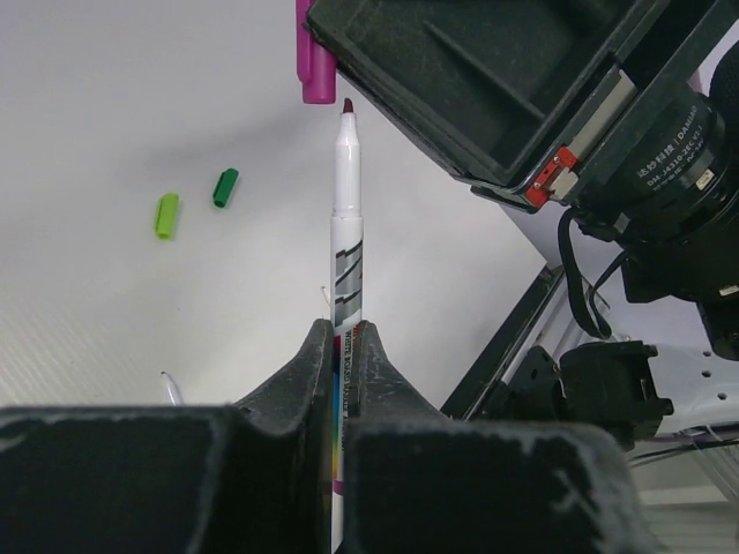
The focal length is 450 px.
[request] What's the 3D distance the pen at column 346, row 219 to the spot at pixel column 424, row 281?
[reply] 375 millimetres
[request] If I'm looking through this camera, how far away is the pen at column 346, row 219?
[reply] 131 millimetres
[request] Can you tell how far the spot at pixel column 47, row 510 is from the camera?
[reply] 30 millimetres
[request] Identify whichever of the magenta cap at column 314, row 58 and the spot at pixel column 79, row 215 lies farther from the camera.
[reply] The spot at pixel column 79, row 215
[request] the spot at pixel column 107, row 329 vs the spot at pixel column 424, row 281, which is further away
[reply] The spot at pixel column 424, row 281
